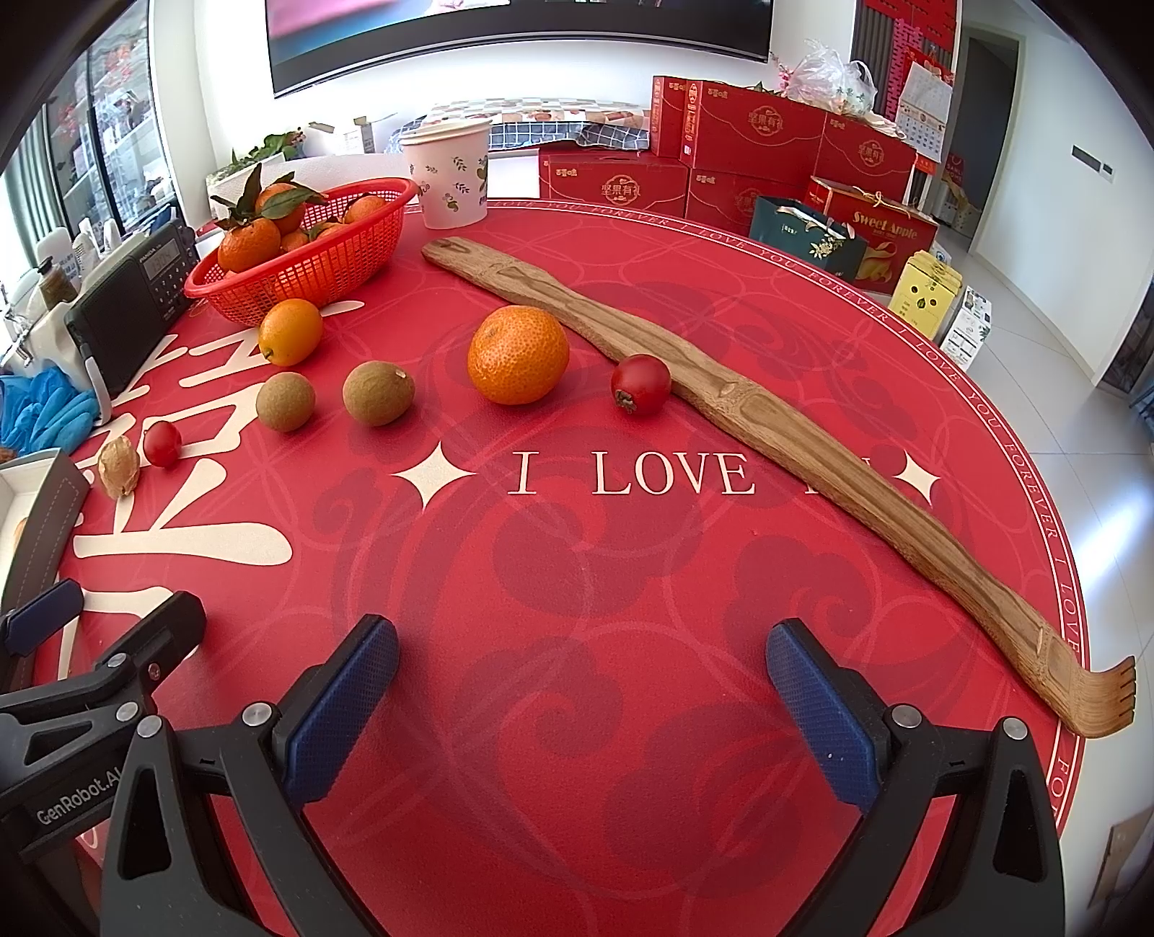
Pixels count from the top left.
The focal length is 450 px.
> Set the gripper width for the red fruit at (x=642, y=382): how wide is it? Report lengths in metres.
0.021 meters.
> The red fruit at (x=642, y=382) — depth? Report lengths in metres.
0.148 meters.
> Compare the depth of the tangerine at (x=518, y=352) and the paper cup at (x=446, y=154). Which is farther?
The paper cup.
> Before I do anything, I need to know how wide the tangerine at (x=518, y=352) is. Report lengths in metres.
0.035 meters.
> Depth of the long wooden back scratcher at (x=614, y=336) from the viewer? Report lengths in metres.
0.177 meters.
